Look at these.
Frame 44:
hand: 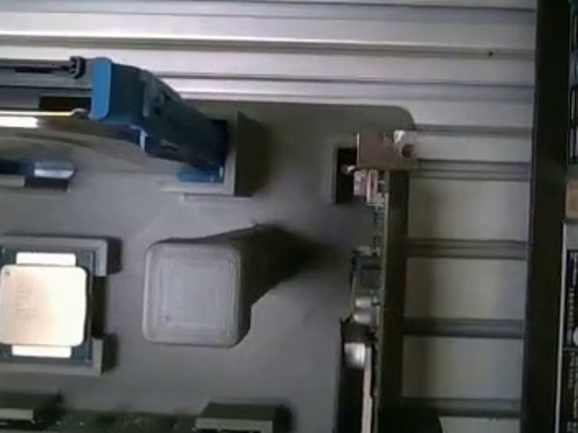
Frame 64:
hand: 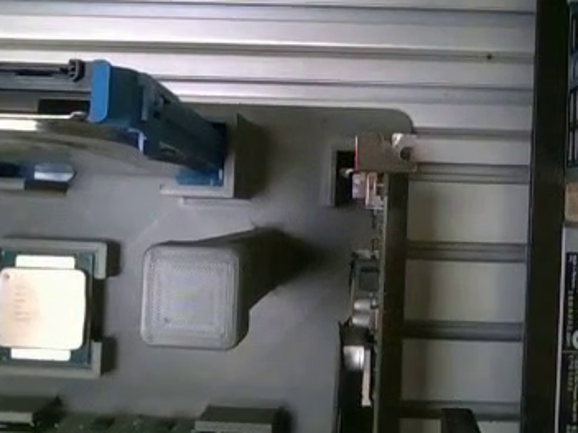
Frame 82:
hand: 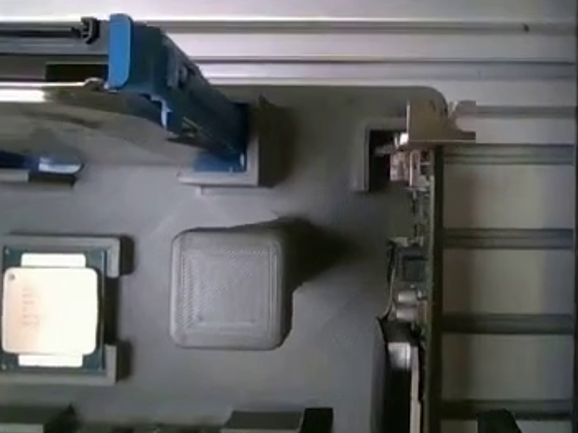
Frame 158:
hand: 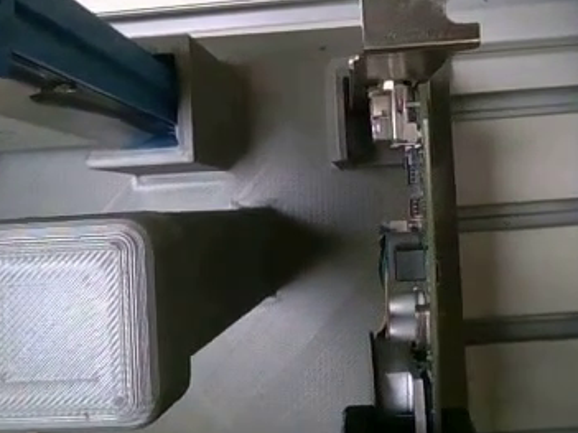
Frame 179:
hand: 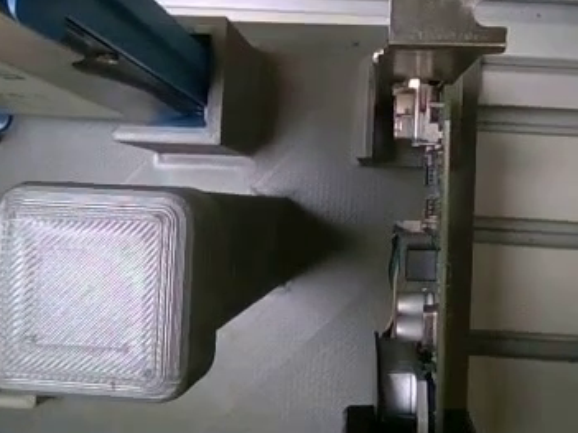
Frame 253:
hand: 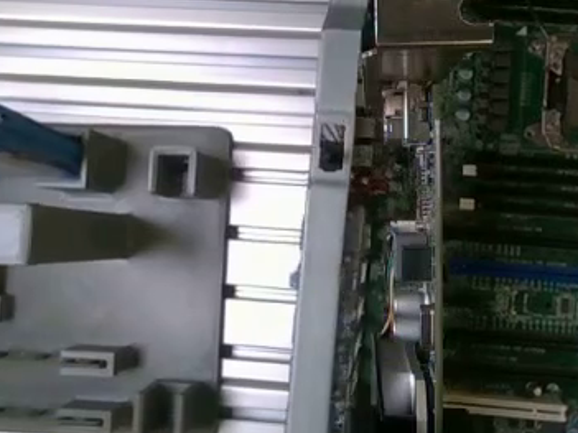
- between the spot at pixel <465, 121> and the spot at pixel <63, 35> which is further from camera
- My answer is the spot at pixel <63, 35>.
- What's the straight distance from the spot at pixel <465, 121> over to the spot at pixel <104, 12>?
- That's roughly 10.4 in.
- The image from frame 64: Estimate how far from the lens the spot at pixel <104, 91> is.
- 6.6 in.
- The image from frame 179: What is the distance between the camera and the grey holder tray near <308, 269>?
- Somewhere near 8.8 in.
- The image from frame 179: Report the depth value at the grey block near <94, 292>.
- I'd estimate 3.4 in.
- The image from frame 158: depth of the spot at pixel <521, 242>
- Its depth is about 8.6 in.
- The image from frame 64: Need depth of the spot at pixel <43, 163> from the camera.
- 11.7 in.
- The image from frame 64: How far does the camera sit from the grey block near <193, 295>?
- About 7.3 in from the camera.
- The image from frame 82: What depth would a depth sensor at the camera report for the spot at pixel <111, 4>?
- Somewhere near 12.4 in.
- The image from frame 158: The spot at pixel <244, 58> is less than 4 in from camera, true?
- No.
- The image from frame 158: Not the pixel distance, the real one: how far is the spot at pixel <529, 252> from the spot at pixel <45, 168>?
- Somewhere around 6.9 in.
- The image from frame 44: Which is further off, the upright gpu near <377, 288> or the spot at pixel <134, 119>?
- Farther: the upright gpu near <377, 288>
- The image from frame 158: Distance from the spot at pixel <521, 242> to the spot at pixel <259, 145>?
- ~3.8 in
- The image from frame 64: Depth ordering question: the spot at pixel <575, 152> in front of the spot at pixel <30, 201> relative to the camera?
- Yes.
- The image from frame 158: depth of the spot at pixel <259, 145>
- The spot at pixel <259, 145> sits about 9.0 in away.
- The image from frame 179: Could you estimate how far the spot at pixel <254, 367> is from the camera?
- About 9.0 in.
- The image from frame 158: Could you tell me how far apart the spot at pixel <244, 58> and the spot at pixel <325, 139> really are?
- About 1.6 in, straight-line.
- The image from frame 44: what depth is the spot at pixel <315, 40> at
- That's 12.8 in.
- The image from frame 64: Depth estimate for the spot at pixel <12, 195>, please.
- Somewhere near 13.4 in.
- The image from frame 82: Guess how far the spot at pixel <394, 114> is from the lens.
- Around 11.5 in.
